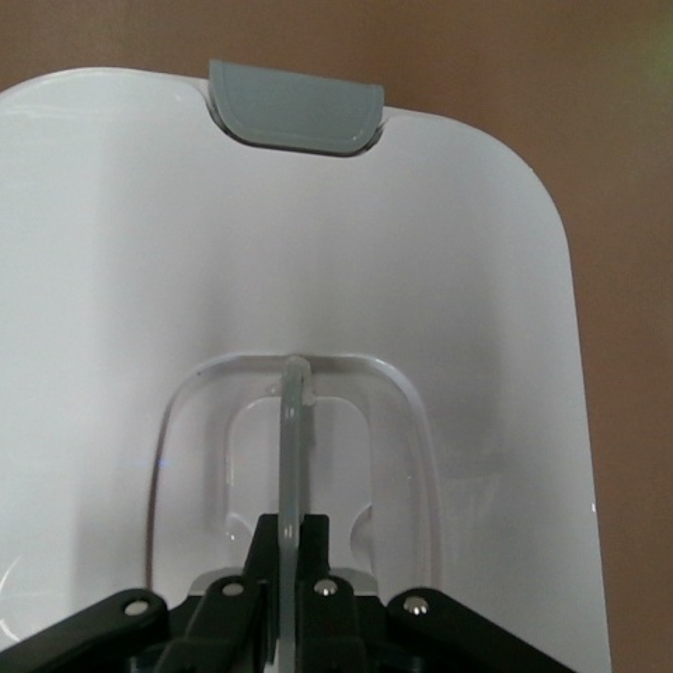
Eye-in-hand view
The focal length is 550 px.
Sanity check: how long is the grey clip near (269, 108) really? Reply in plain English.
The span of the grey clip near (269, 108) along its longest direction is 0.066m.
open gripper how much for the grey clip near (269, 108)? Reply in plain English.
The real width of the grey clip near (269, 108) is roughly 0.030m.
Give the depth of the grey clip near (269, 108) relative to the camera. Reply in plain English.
The picture puts the grey clip near (269, 108) at a depth of 0.213m.
